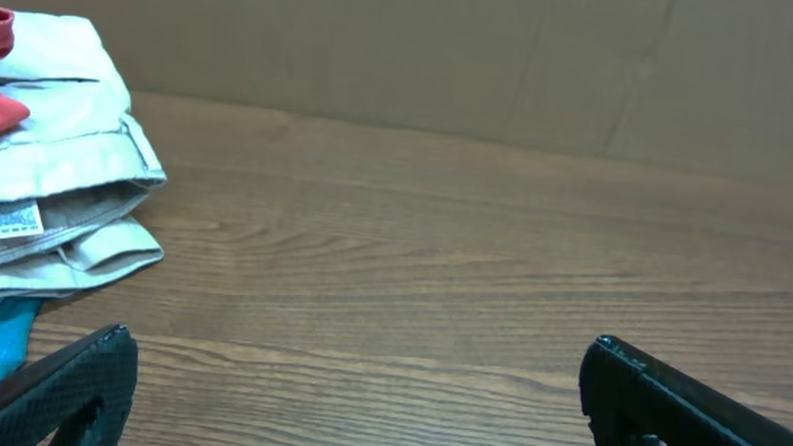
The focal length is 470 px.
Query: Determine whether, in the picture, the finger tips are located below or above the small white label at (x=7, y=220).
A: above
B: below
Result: B
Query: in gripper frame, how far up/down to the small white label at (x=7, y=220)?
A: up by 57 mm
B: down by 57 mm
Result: B
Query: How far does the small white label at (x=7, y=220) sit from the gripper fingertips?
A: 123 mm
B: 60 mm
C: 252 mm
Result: C
